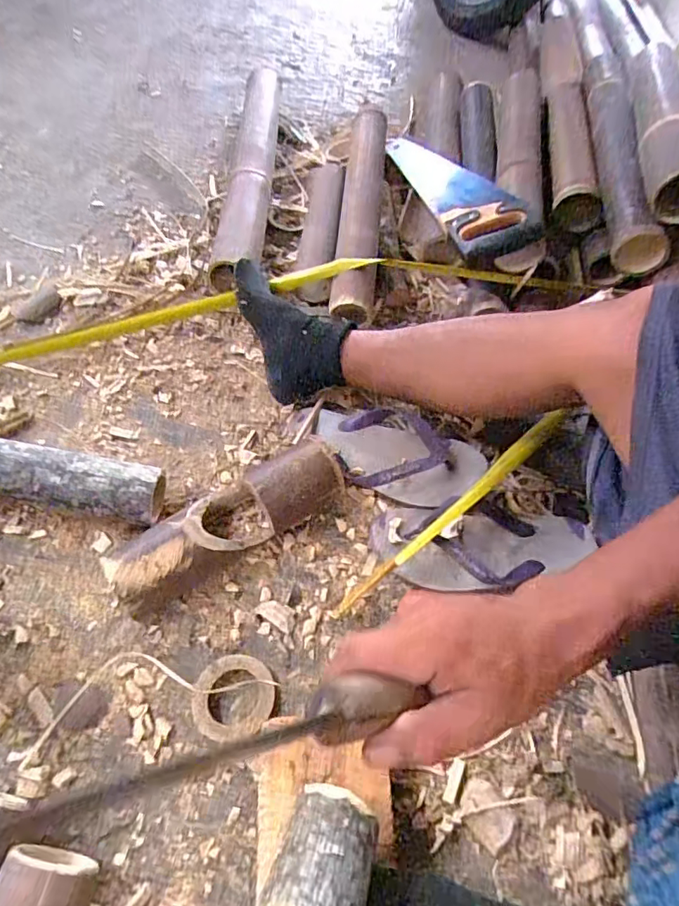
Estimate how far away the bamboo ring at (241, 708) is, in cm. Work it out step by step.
Endpoints: (232, 654), (232, 740)
Real size ≈ 8.7 cm
Size in the image = 740 - 654 = 86 px
Focal length ≈ 520 px
Distance = focal length * real size / size in the image = 520 * 8.7 / 86 = 52.6 cm
